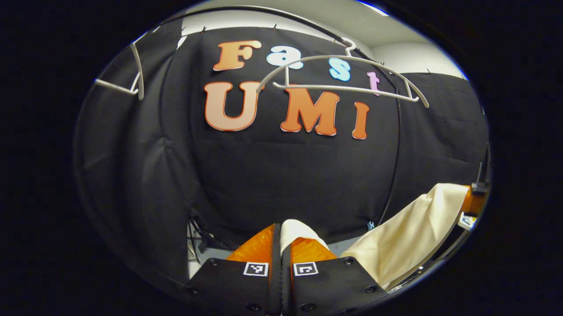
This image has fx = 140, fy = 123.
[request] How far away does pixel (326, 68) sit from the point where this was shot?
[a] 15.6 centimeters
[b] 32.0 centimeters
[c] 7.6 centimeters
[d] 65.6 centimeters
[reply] d
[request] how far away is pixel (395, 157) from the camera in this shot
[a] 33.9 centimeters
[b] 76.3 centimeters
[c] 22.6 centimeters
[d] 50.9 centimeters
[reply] b
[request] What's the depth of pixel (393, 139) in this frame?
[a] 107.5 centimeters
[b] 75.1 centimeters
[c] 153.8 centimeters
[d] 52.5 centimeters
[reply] b
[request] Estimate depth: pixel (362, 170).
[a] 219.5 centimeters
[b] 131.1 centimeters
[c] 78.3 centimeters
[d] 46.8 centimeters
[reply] c
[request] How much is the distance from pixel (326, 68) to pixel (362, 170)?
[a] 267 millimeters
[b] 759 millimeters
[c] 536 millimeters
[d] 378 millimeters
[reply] b
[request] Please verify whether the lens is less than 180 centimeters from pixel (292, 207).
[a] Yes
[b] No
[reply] a
